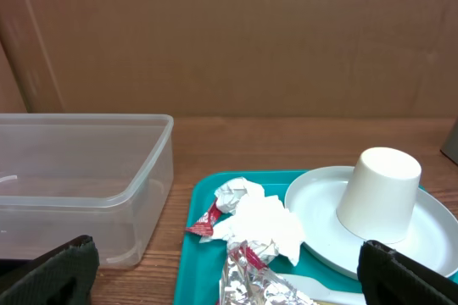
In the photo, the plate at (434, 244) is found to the right of the gripper.
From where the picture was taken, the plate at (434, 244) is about 11.5 inches away.
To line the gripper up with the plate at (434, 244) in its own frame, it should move 8.7 inches to the right and 5.7 inches down.
